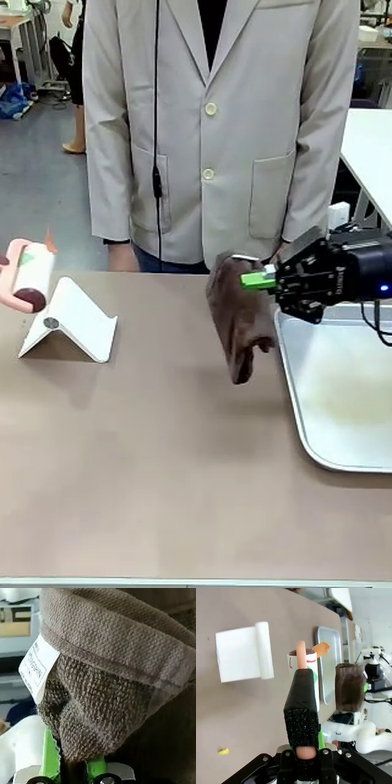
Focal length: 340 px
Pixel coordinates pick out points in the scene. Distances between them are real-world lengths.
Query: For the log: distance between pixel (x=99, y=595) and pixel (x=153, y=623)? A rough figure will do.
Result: Close to 2 centimetres.
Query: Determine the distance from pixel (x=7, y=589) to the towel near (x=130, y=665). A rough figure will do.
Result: About 213 centimetres.
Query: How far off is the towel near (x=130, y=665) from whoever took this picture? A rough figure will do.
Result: I'd say 11 centimetres.
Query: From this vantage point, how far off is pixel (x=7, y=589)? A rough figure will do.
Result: 206 centimetres or so.
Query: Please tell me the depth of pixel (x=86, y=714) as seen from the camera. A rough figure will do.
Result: Around 11 centimetres.
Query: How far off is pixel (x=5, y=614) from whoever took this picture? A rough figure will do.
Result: The camera is 295 centimetres from pixel (x=5, y=614).
